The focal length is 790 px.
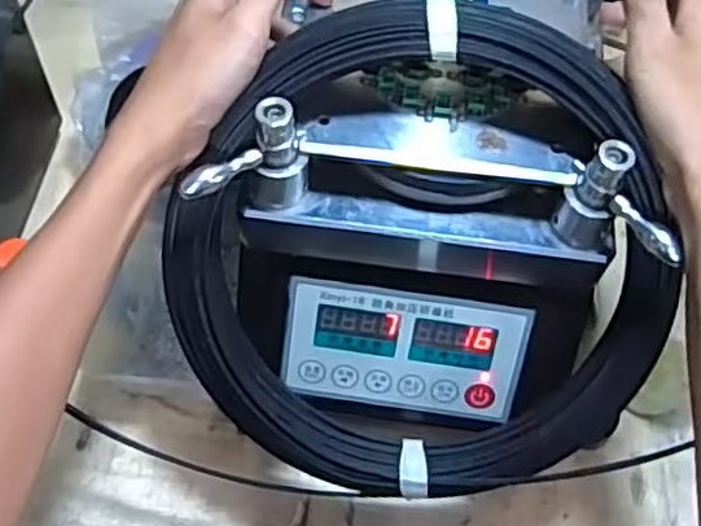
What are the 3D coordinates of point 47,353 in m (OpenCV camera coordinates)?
(-0.137, 0.041, 0.354)

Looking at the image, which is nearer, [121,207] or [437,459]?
[121,207]

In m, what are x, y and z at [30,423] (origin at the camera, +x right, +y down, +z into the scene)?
(-0.141, 0.070, 0.346)

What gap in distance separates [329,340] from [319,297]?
0.03 metres

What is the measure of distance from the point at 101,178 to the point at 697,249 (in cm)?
28.8

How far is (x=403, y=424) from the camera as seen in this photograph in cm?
54.9

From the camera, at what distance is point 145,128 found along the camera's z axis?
0.39 m

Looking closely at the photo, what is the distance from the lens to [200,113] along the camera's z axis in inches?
15.78

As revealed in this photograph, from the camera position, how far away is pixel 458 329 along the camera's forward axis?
0.50 metres

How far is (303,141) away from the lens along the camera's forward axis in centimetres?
43.0

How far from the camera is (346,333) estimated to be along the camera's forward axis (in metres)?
0.51

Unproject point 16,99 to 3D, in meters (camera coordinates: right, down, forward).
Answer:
(-0.324, -0.159, 0.762)

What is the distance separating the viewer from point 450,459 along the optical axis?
498 millimetres

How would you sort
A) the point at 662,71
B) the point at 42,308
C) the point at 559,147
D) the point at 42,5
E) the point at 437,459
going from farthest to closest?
1. the point at 42,5
2. the point at 437,459
3. the point at 559,147
4. the point at 662,71
5. the point at 42,308

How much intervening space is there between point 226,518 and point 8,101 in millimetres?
452

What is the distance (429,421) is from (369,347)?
0.08 meters

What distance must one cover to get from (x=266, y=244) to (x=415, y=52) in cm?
19.8

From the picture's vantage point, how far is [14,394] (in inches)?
13.36

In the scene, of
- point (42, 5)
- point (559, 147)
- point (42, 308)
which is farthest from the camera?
point (42, 5)

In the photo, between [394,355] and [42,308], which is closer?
[42,308]

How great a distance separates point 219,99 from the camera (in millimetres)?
405

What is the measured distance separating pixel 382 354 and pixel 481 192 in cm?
12.8

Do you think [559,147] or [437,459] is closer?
[559,147]
